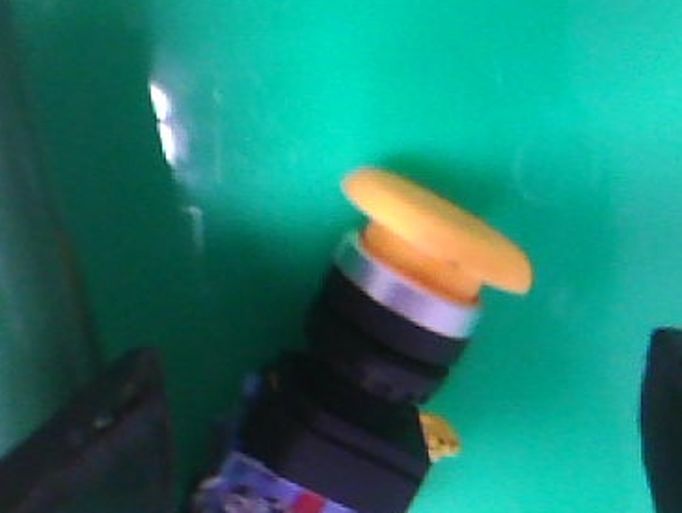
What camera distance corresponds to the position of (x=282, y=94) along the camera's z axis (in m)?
0.166

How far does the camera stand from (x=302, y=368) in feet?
0.523

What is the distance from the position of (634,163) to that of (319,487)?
0.278 feet

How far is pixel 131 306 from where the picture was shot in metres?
0.171

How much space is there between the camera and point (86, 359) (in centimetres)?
13.0

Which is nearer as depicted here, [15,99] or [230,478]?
[15,99]

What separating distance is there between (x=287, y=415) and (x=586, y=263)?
6.7cm

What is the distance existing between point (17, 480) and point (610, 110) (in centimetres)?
12.7

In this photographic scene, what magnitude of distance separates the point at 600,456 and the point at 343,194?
75 mm

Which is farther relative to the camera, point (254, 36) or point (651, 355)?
point (254, 36)

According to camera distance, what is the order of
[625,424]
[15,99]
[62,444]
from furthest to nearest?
[625,424] > [15,99] > [62,444]

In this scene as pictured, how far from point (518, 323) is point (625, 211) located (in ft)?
0.099

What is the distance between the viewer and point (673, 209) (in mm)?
178

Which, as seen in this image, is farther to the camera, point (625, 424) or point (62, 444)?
point (625, 424)

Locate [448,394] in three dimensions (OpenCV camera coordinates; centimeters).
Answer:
(2.1, 2.7, 18.2)

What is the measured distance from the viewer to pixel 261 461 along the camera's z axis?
0.502 ft

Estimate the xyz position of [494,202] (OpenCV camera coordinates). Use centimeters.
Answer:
(2.9, -1.0, 17.4)

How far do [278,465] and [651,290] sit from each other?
0.081 meters

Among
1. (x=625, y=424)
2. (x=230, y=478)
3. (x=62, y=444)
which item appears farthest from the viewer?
(x=625, y=424)

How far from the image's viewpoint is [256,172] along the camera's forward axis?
16.9cm

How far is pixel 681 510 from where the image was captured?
0.344 feet

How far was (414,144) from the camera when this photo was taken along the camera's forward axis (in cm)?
17.0

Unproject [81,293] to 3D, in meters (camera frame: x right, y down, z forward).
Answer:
(-0.036, 0.005, 0.130)
